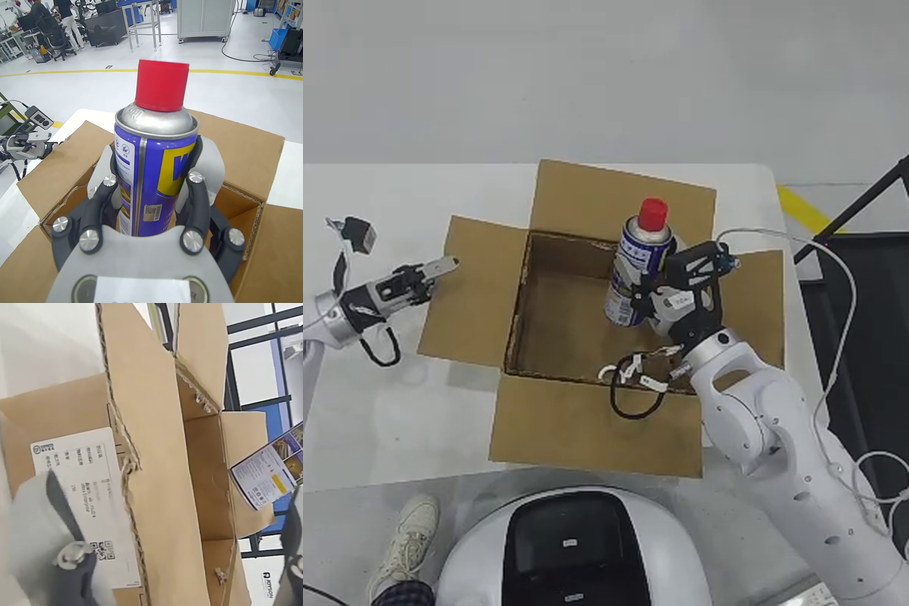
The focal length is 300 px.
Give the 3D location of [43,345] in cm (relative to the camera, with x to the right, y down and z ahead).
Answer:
(-11.5, -11.7, 35.1)

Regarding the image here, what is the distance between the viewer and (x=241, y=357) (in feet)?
9.293

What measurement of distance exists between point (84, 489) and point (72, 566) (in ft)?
0.511

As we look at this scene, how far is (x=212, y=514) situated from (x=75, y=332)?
12.78 inches

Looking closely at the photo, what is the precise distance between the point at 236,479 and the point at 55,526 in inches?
11.09

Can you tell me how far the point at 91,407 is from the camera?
23.8 centimetres

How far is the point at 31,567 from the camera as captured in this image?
91 mm

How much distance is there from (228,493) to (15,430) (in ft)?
1.003

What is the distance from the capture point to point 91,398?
0.781 feet

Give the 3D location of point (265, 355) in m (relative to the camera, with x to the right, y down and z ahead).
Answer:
(1.065, -0.944, 2.749)

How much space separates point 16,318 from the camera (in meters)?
0.318

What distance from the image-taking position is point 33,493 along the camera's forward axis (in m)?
0.107

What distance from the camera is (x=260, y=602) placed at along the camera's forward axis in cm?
327.6

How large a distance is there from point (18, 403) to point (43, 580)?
20.1 centimetres

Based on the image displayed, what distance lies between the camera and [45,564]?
0.302ft

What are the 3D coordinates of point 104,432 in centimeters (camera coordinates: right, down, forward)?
(-3.5, -1.6, 23.6)

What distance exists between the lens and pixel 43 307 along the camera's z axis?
36.5 centimetres
